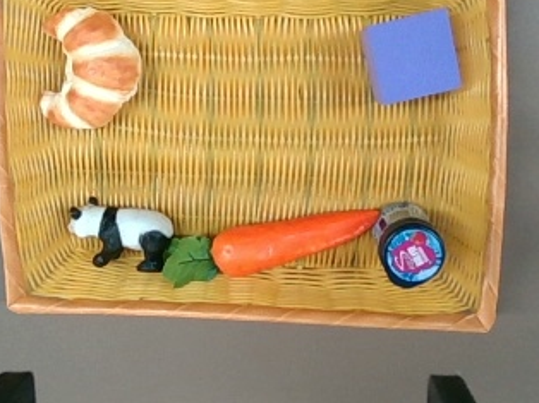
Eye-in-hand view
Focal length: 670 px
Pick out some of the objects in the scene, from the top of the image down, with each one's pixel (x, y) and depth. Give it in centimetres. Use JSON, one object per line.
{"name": "blue block", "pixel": [412, 57], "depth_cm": 49.5}
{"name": "toy croissant", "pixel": [103, 69], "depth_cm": 52.3}
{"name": "toy panda", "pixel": [148, 232], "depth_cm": 55.4}
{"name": "orange toy carrot", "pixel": [246, 249], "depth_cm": 55.3}

